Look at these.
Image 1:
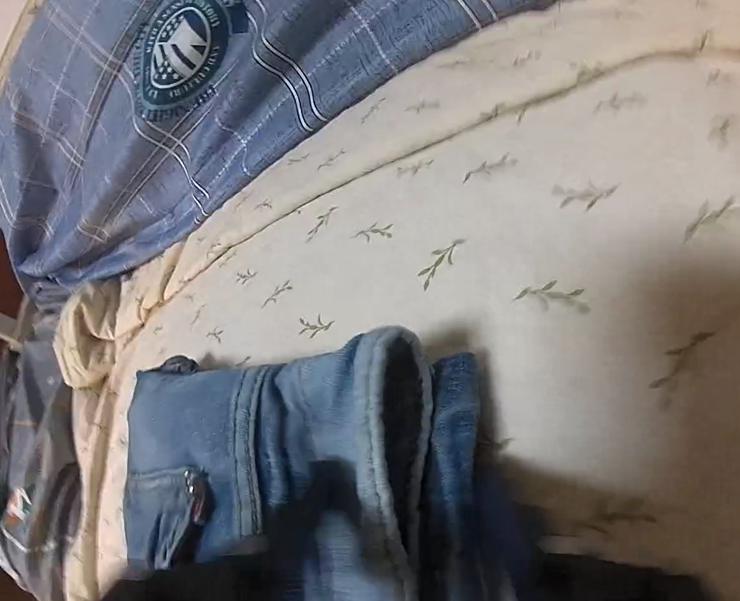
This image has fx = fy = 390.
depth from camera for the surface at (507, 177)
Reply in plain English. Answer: I'd say 167 millimetres.
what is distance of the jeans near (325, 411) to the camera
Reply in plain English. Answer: 118 millimetres from the camera.
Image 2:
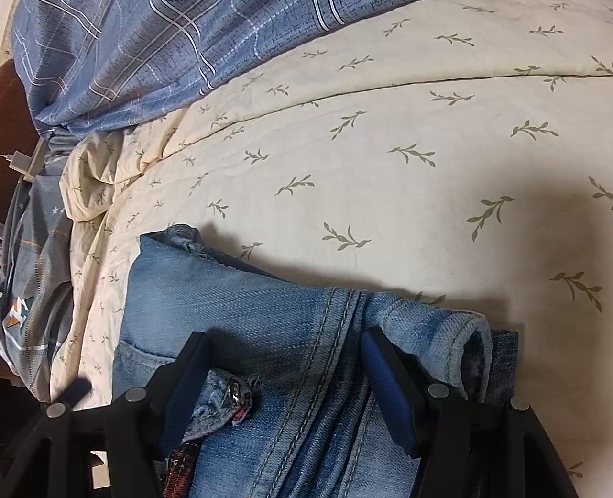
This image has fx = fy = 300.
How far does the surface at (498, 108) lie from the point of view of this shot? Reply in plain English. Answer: Around 118 millimetres.
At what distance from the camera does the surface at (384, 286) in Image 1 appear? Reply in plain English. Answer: Its depth is about 185 millimetres.
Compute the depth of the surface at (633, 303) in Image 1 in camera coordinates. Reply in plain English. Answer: Its depth is about 109 millimetres.
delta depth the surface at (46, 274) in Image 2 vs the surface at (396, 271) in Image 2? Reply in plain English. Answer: 188 millimetres more distance.
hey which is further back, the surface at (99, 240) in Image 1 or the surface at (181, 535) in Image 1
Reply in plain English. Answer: The surface at (99, 240) in Image 1 is farther.
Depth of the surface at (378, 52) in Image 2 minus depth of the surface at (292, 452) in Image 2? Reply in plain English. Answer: 79 millimetres behind.
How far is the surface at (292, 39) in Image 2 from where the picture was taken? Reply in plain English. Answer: Roughly 218 millimetres from the viewpoint.
